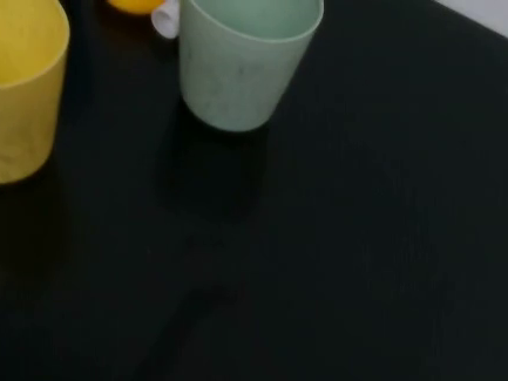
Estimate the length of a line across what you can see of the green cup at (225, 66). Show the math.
Real span ≈ 7.1 cm
Opposite edges: (180, 66), (297, 66)
Span in the image = 297 - 180 = 117 px
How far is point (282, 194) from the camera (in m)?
0.446
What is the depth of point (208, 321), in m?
0.385
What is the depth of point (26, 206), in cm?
38.3
